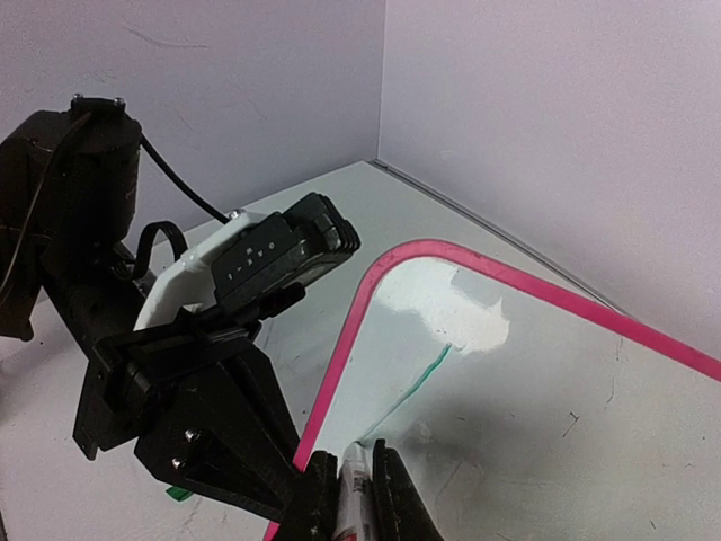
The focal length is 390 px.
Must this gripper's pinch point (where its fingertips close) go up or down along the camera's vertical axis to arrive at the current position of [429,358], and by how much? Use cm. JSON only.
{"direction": "up", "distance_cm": 2.3}

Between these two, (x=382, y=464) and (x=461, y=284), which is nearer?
(x=382, y=464)

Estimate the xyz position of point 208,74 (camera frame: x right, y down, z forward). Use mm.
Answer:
(-193, -263, 451)

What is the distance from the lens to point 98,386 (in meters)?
0.12

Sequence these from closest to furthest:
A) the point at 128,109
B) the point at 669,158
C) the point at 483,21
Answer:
the point at 669,158, the point at 128,109, the point at 483,21

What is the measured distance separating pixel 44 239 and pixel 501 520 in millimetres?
231

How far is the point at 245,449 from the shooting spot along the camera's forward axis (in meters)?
0.14

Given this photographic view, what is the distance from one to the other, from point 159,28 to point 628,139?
0.58 meters

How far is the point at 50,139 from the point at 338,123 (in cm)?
56.3

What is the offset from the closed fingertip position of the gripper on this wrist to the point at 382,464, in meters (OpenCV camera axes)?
(0.004, -0.008, -0.014)

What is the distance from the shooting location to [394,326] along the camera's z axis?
0.417 feet

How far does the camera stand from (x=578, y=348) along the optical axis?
0.333 ft

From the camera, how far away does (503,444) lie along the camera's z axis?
111mm

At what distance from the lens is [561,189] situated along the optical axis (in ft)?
1.54

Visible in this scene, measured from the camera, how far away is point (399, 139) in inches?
26.64

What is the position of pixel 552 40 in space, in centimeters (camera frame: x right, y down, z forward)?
(24.9, -28.8, 38.1)

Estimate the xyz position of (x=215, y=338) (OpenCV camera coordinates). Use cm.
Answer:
(-6.2, 3.1, 16.6)

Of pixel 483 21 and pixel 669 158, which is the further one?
pixel 483 21

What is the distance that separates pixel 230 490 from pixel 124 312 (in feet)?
0.31

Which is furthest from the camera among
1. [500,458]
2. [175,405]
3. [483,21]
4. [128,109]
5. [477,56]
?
[477,56]

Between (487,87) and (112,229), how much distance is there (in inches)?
20.15

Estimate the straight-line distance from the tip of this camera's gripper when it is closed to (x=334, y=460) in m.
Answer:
0.01

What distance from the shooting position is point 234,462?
5.89 inches

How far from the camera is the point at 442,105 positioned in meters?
0.57

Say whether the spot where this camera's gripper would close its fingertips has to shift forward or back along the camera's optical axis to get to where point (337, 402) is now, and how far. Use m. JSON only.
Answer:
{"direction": "forward", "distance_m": 0.043}

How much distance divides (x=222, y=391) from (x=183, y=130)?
443mm

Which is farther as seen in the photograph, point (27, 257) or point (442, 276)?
point (27, 257)
